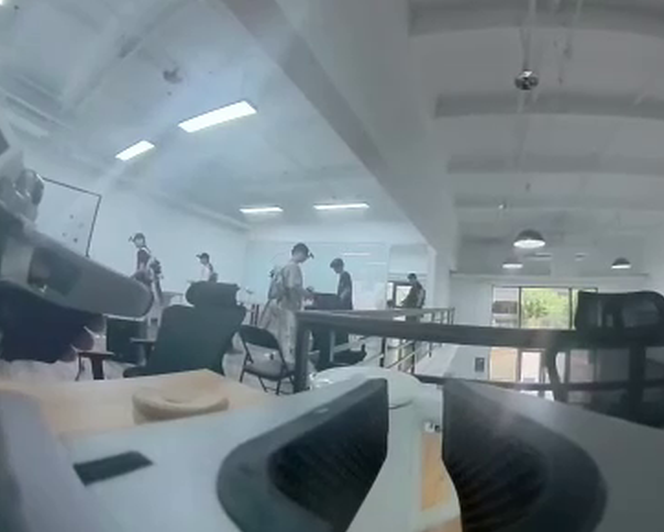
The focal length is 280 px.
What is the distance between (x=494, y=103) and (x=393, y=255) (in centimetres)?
365.7

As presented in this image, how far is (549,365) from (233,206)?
7.816m

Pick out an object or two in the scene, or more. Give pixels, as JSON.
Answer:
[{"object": "kettle", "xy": [378, 510]}]

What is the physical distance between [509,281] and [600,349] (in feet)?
17.926

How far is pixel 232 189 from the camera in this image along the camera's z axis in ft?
22.448

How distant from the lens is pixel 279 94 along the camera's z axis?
3.360 metres

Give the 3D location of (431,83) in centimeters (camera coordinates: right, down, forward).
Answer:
(108.9, -223.9, 278.4)

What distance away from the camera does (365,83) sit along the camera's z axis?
62.71 inches

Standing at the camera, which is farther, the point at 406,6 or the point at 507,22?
the point at 406,6

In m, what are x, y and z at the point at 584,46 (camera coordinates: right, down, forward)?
(2.301, -2.210, 1.447)

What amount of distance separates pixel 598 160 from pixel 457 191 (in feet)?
9.017

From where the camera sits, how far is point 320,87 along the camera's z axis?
4.414 feet

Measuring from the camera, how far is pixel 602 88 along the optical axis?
70.44 inches

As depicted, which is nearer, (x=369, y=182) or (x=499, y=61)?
(x=499, y=61)

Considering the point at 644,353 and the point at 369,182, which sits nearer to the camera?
the point at 644,353

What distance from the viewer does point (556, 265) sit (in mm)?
4610

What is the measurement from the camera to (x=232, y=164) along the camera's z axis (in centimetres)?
559.8

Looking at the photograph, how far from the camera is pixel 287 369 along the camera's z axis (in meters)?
2.364
